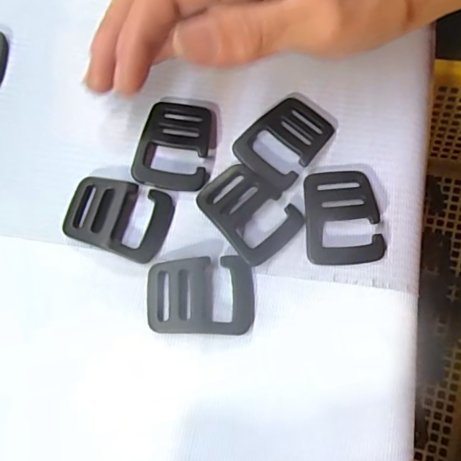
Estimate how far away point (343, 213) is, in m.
0.203
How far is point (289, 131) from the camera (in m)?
0.214
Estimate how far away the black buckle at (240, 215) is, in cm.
20.6
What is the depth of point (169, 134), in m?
0.212
